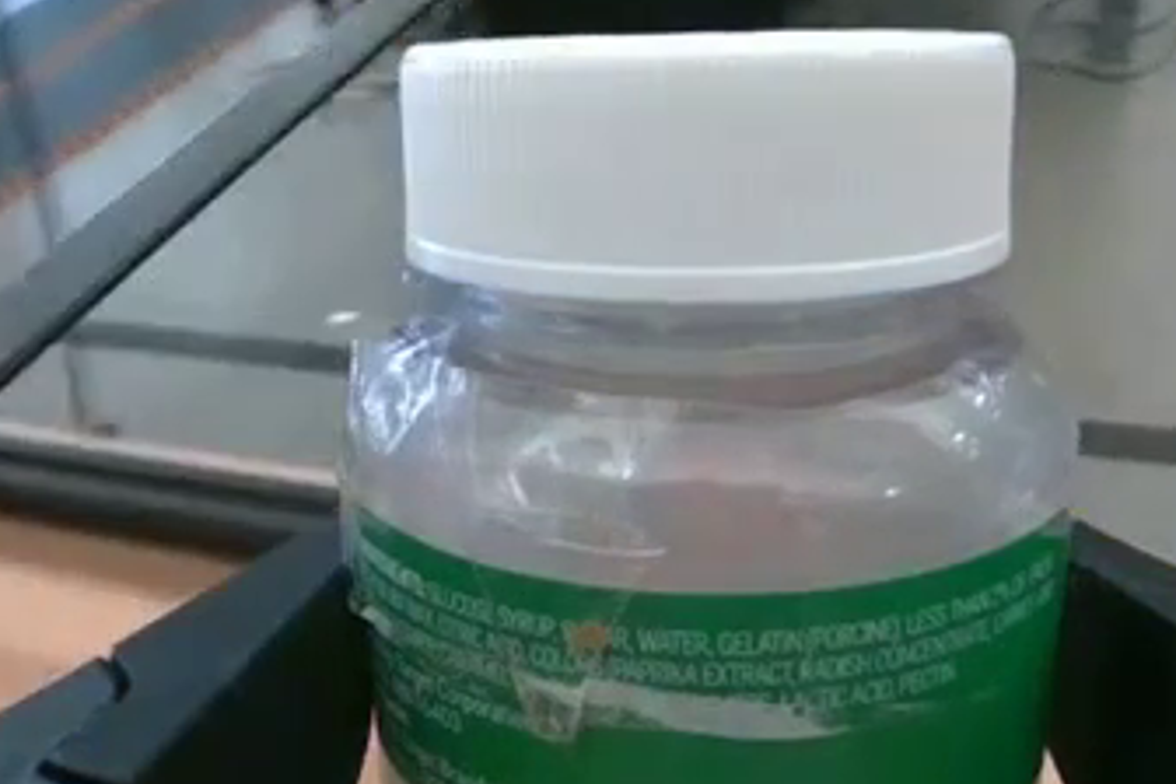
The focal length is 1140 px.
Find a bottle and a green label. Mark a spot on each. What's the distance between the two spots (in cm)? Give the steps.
Bottle: pixel (719, 439), depth ≈ 7.6 cm
Green label: pixel (708, 778), depth ≈ 7.6 cm
Difference in the image plane ≈ 2.3 cm
Depth difference = 7.6 − 7.6 = 0.0 cm
Distance = √(difference in the image plane² + depth difference²) = √(2.3² + 0.0²) = 2.3 cm
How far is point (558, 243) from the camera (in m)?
0.077
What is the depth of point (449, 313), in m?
0.084
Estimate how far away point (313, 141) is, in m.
2.491
